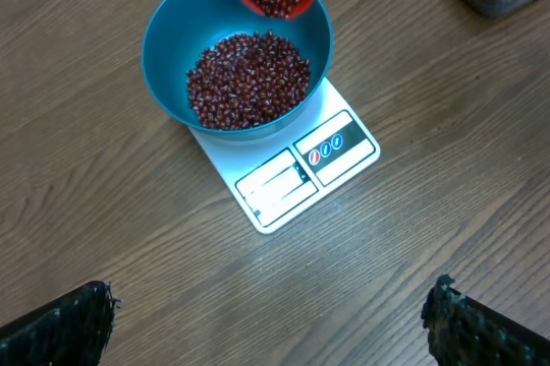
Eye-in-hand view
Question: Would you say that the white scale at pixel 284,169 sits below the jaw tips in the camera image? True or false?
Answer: false

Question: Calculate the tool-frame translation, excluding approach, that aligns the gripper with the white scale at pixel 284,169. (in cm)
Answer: right by 1.2; down by 6.5

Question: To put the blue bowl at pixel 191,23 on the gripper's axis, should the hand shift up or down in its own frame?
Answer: up

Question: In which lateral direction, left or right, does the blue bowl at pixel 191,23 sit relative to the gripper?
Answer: left

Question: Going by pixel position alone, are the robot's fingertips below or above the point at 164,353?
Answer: above

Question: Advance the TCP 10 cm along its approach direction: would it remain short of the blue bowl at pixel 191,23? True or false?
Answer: true

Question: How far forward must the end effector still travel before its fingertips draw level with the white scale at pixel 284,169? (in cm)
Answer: 24.3

